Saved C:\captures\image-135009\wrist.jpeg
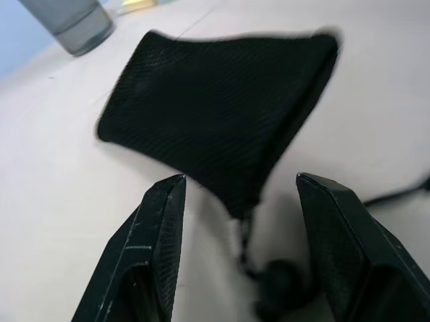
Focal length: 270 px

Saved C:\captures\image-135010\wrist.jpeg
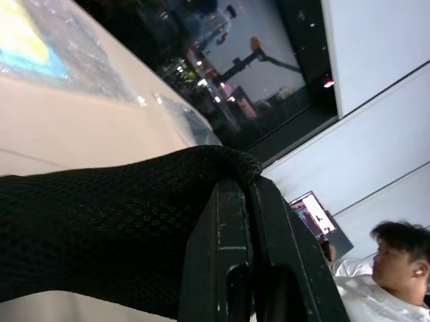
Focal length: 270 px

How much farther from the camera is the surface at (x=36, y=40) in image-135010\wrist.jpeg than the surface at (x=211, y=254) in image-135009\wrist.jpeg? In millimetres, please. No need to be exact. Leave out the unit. 155
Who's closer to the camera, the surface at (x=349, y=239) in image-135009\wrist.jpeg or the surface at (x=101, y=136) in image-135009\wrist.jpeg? surface at (x=349, y=239) in image-135009\wrist.jpeg
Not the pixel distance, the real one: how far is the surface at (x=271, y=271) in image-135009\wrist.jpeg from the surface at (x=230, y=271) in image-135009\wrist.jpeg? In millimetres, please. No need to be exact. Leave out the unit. 15
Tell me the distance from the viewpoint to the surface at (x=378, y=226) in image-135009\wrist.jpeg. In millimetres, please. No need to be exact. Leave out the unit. 66
